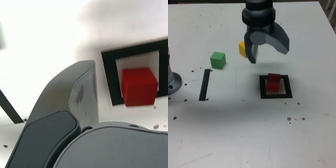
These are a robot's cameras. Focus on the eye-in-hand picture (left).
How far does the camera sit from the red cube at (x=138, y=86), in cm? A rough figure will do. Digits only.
20
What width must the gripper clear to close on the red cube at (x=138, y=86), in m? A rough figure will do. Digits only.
0.05
